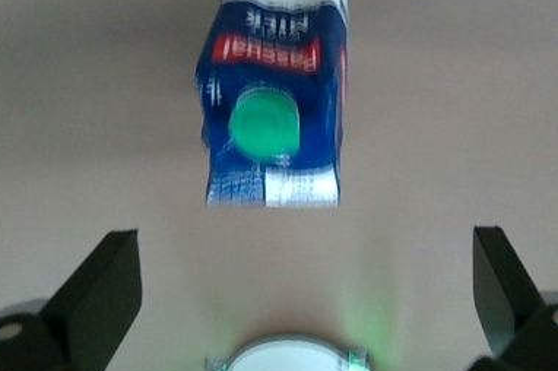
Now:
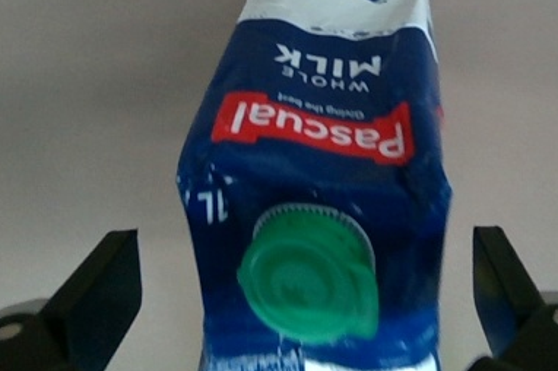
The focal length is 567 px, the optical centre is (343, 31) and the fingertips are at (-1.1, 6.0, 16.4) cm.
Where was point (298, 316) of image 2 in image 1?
[260, 143]
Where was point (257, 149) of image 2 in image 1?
[237, 66]
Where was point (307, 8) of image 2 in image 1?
out of view
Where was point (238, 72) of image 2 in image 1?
[224, 27]
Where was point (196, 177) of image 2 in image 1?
[205, 76]
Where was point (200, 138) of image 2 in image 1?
[206, 59]
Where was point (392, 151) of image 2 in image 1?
[309, 63]
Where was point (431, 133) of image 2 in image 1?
[331, 54]
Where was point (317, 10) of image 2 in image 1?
out of view
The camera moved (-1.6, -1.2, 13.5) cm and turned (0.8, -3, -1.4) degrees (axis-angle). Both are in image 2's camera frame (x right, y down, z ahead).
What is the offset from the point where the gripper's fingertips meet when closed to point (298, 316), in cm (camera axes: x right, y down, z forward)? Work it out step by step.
In image 1: (260, 143)
Lens distortion: small
Corrected for the turn = (260, 143) rotated by (-0.8, 3, 1.4) degrees = (287, 149)
Disparity in y = 149 - 316 = -167 px
Pixels from centre = 149 - 31 = 118 px
Depth = (focal length * move down - pixels from centre * move ahead) / disparity = (567 * (-1.2) - 118 * 13.5) / (-167) = (-680.4 - 1593) / (-167) = -2273.4 / (-167) = 13.6 cm
Right of the camera = (x - centre x) * depth / focal length = (298 - 343) * 13.6 / 567 = -1.1 cm
Down from the camera = (y - centre y) * depth / focal length = (316 - 31) * 13.6 / 567 = 6.8 cm
From the fingertips = (right, down, depth) - fingertips = (-1.1, 6.8, 13.6) - (-1.1, 6.0, 16.4) = (0.0, 0.8, -2.8) cm
Would closing now pinch that exact spot? maybe
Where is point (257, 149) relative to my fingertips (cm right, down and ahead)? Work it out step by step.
In image 1: (237, 66)
Lens distortion: small
Corrected for the turn = (237, 66) rotated by (-0.8, 3, 1.4) degrees = (266, 71)
Disparity in y = 71 - 149 = -78 px
Pixels from centre = 71 - 31 = 40 px
Depth = (focal length * move down - pixels from centre * move ahead) / disparity = (567 * (-1.2) - 40 * 13.5) / (-78) = (-680.4 - 540) / (-78) = -1220.4 / (-78) = 15.6 cm
Right of the camera = (x - centre x) * depth / focal length = (257 - 343) * 15.6 / 567 = -2.4 cm
Down from the camera = (y - centre y) * depth / focal length = (149 - 31) * 15.6 / 567 = 3.2 cm
From the fingertips = (right, down, depth) - fingertips = (-2.4, 3.2, 15.6) - (-1.1, 6.0, 16.4) = (-1.3, -2.8, -0.8) cm
Would closing now pinch that exact spot? no
